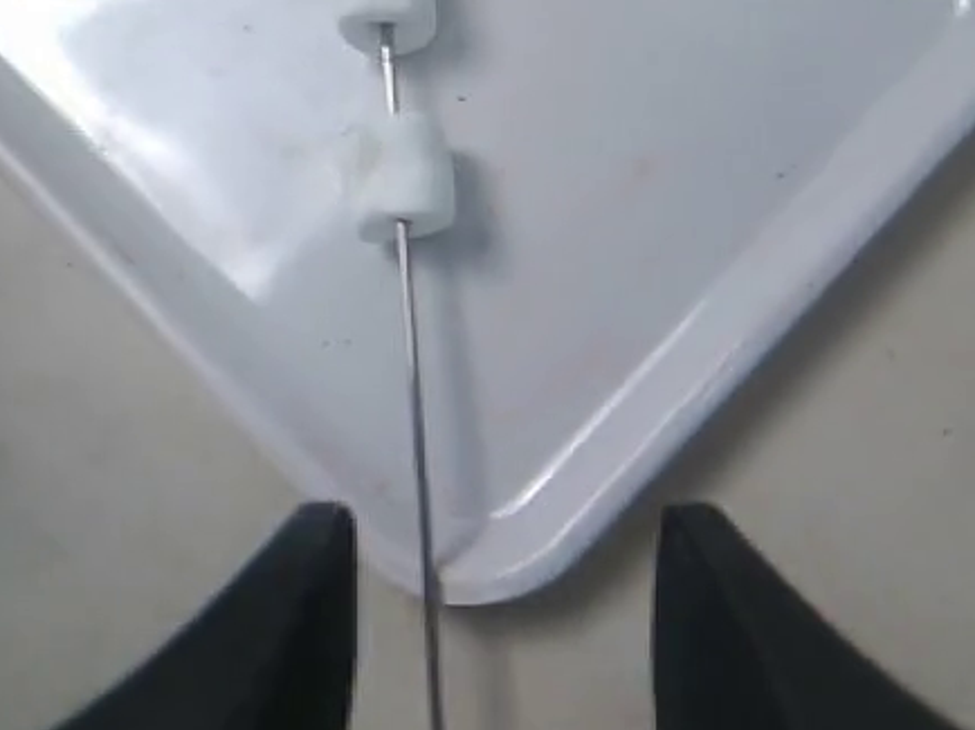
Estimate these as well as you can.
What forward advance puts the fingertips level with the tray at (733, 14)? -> 6.1 in
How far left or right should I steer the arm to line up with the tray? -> Right by 2.1 in
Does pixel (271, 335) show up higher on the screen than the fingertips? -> Yes
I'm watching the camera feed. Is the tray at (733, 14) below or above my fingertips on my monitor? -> Above
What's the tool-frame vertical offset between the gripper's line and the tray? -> Up by 1.7 in
